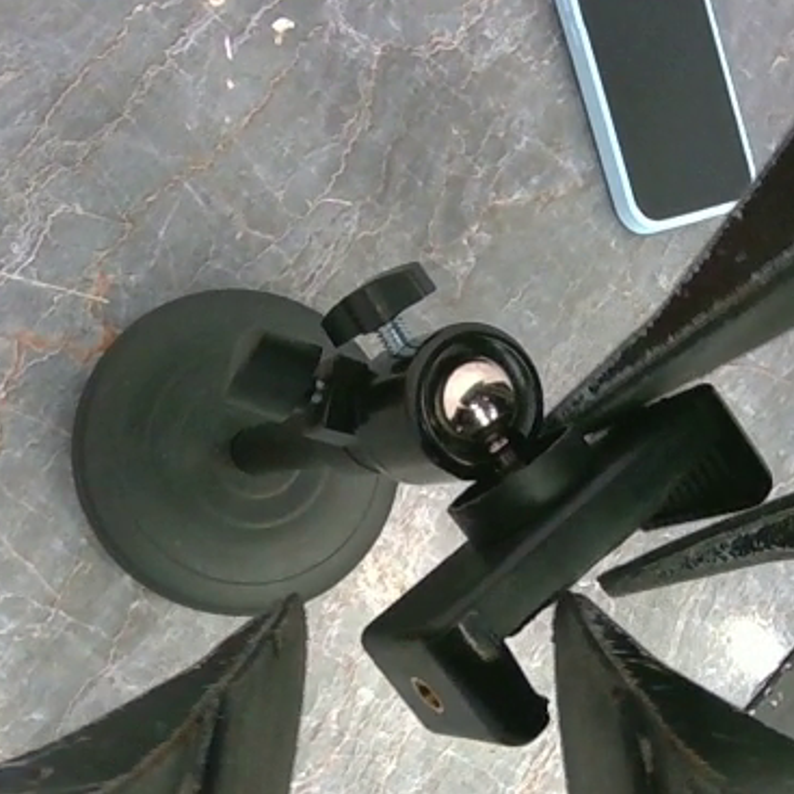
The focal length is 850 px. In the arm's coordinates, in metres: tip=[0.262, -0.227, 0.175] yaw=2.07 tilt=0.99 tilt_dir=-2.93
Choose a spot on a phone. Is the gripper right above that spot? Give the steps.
Phone: at (645, 40)
Going straight down, the gripper lands at: (429, 613)
Gap right in the picture ≈ 0.164 m
Gap up in the picture ≈ 0.230 m
Picture right, in the arm's axes = (cos(yaw), sin(yaw)) = (cos(2.07), sin(2.07)) = (-0.479, 0.878)
Picture up, in the arm's axes = (-sin(yaw), cos(yaw)) = (-0.878, -0.479)
Move = gap right × picture right + gap up × picture up = 0.164 × (-0.479, 0.878) + 0.230 × (-0.878, -0.479) = (-0.280, 0.034) m
Target = tip + move = (0.262, -0.227) + (-0.280, 0.034) = (-0.018, -0.193) m
Length of the move = √((-0.280)² + 0.034²) = 0.282 m
Lined up (within 0.02 m)? 0.282 ≥ 0.02, so no
